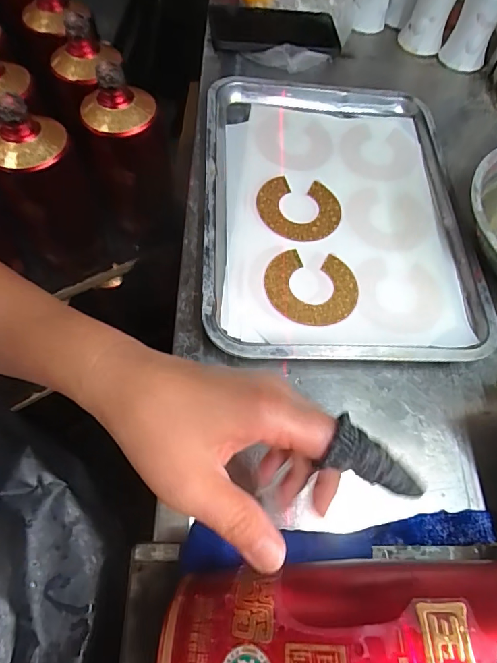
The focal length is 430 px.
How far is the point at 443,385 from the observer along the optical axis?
363mm

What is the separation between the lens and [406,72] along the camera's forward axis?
2.026 ft

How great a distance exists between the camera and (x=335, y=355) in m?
0.34

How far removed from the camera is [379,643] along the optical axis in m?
0.17

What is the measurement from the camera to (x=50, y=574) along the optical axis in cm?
28.5

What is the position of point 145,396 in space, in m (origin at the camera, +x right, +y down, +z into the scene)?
(-0.047, 0.030, 0.198)

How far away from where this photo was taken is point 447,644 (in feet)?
0.54

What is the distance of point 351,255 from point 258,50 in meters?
0.33

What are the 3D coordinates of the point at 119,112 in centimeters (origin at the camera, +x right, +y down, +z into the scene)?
(-12.6, -21.4, 43.2)

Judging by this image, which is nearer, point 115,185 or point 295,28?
point 115,185

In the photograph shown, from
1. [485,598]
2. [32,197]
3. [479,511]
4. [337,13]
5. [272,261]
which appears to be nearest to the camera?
[485,598]

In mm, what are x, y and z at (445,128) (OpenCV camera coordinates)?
(271, -278, 597)

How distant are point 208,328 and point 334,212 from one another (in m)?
0.19

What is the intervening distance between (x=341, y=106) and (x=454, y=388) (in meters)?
0.35

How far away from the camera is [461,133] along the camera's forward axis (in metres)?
0.59

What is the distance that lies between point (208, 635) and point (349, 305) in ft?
0.91

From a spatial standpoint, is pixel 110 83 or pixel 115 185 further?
pixel 115 185

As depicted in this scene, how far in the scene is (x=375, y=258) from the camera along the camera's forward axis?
16.51 inches

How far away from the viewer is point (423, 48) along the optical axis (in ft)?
1.98

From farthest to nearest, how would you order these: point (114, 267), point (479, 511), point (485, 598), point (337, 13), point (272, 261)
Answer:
point (337, 13), point (114, 267), point (272, 261), point (479, 511), point (485, 598)

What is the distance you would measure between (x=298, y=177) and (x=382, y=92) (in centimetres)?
17.2

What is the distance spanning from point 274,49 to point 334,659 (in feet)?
1.96

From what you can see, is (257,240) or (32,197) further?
(32,197)
